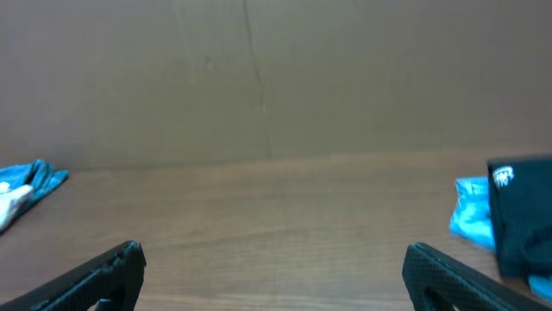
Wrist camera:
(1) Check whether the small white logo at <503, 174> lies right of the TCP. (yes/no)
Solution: Yes
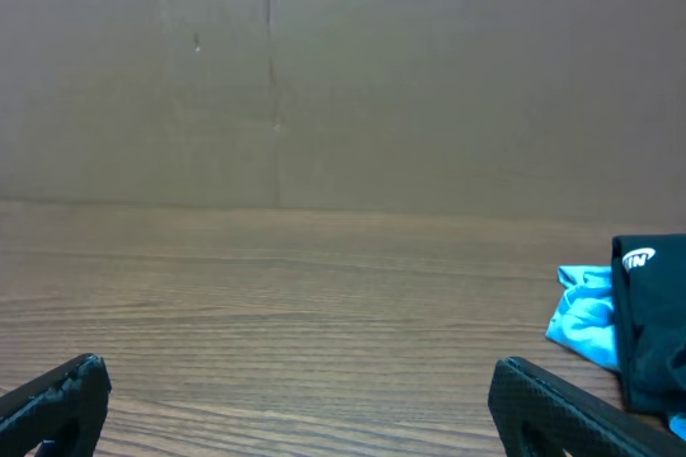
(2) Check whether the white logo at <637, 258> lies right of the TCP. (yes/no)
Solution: Yes
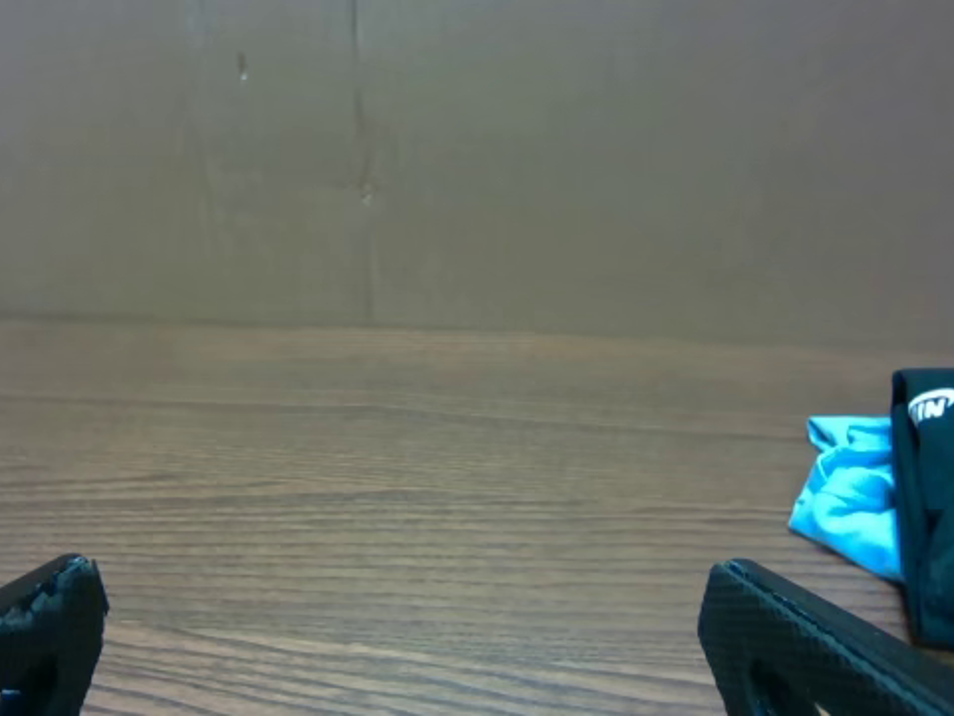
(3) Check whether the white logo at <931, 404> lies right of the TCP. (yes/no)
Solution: Yes
